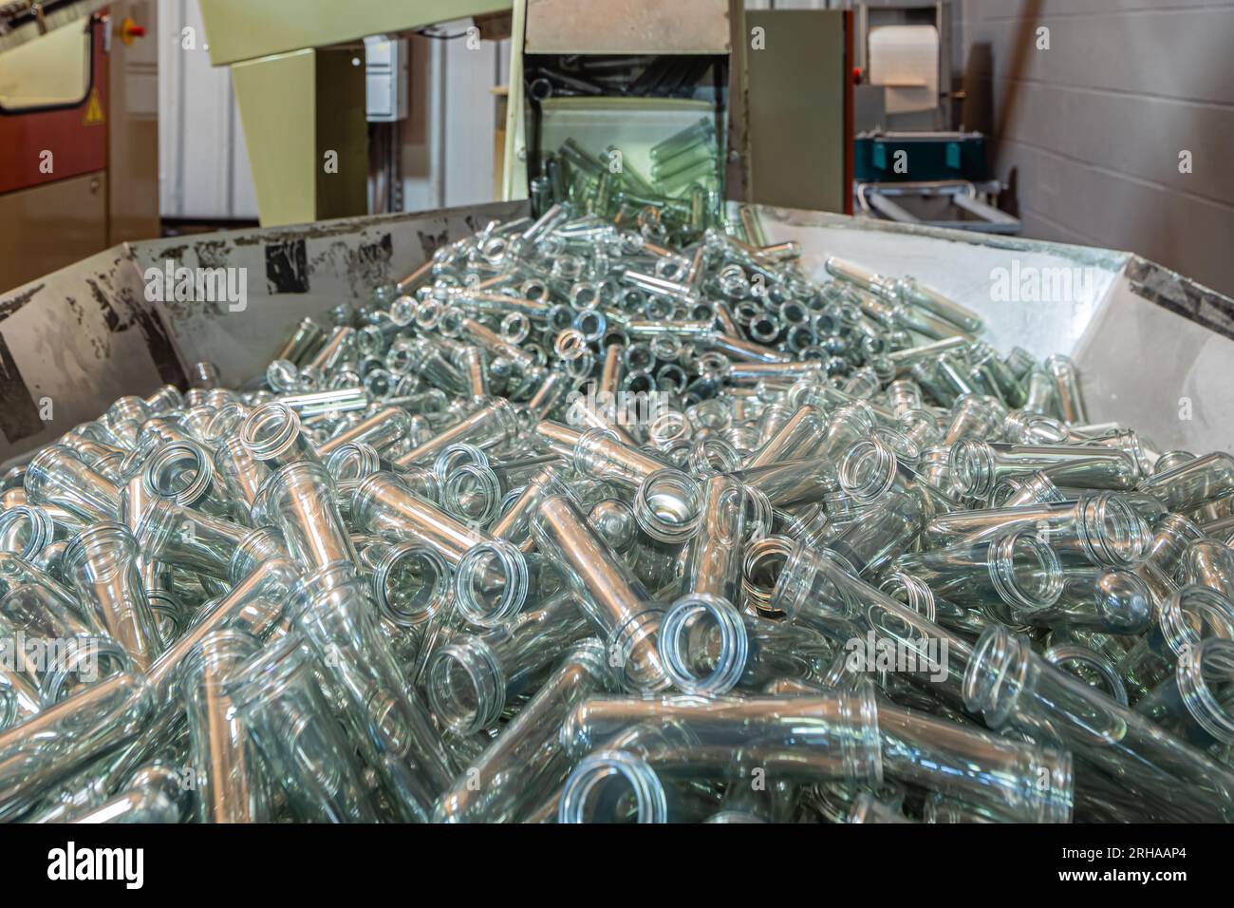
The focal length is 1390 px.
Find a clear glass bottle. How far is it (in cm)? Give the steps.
Pixel: (375, 694)
Edges: (316, 576), (430, 813)
Apparent span = √((430 − 316)² + (813 − 576)²) = 263 px
True span ≈ 11.9 cm
Distance from the camera = focal length × true span / apparent span = 1390 × 11.9 / 263 = 62.9 cm
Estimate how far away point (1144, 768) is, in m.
0.607
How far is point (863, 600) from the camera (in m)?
0.689
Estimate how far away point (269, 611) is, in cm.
68.6
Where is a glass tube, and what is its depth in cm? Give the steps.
Pixel: (737, 735)
Edges: (562, 728), (877, 740)
Apparent span = √((877 − 562)² + (740 − 728)²) = 315 px
True span ≈ 13.1 cm
Distance from the camera = focal length × true span / apparent span = 1390 × 13.1 / 315 = 57.8 cm
